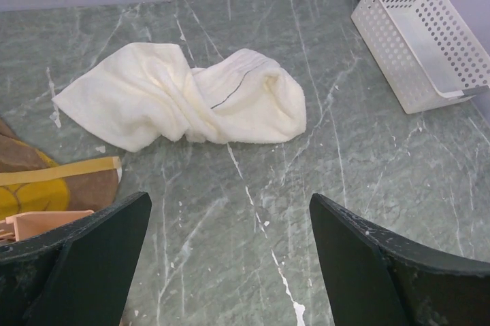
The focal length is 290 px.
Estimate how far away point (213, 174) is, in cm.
44.1
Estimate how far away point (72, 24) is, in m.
0.48
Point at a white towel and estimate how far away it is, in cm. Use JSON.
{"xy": [142, 98], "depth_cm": 41.2}
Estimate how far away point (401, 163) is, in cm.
54.4
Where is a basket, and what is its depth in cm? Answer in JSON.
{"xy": [439, 68], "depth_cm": 67.4}
